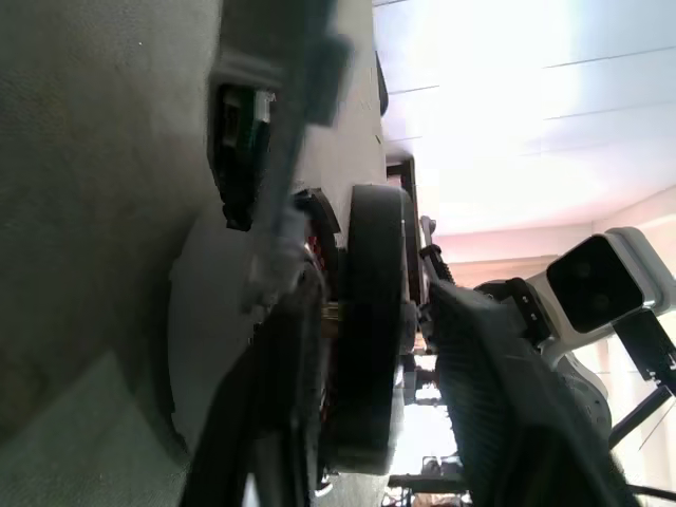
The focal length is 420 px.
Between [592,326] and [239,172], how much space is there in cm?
19.0

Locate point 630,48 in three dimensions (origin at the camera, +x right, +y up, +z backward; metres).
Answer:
(0.742, 0.529, -1.038)

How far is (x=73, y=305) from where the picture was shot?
0.075 m

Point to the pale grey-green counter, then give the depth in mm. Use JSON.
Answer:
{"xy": [95, 211], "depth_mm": 82}

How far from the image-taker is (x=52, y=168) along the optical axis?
0.072 m

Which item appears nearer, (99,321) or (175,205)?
(99,321)

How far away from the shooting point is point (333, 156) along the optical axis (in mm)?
221

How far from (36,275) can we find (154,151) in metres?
0.044

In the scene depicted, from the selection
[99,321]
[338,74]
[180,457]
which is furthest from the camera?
[180,457]

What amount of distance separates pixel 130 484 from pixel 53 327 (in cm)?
3.9

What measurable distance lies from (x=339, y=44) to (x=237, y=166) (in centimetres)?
3.2

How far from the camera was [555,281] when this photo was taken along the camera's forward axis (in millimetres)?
207

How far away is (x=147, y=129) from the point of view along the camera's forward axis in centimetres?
9.8

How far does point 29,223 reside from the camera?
67mm

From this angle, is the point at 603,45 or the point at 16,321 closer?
the point at 16,321

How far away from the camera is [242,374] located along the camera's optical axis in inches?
2.51

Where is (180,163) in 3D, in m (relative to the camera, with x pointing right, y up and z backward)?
(-0.043, 0.025, -0.111)

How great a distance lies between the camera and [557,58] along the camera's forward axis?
1076 millimetres
